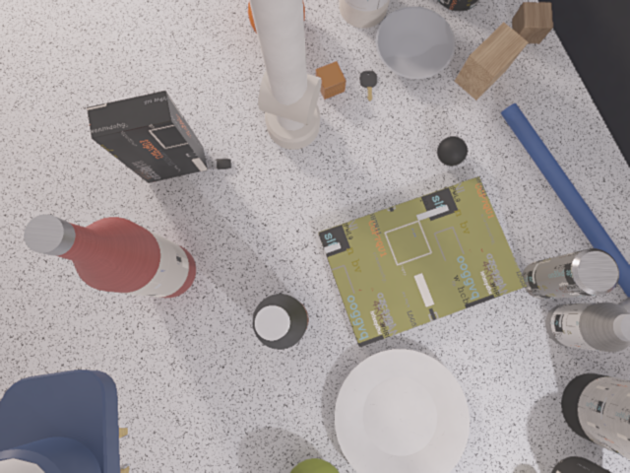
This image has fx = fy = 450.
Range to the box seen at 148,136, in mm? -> 517 mm
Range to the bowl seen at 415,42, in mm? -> 695 mm
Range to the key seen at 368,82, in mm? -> 684 mm
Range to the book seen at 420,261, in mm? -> 625 mm
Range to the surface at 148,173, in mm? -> 625 mm
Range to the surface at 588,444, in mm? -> 600 mm
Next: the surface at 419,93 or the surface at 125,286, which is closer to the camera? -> The surface at 125,286
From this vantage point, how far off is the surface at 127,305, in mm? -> 631 mm
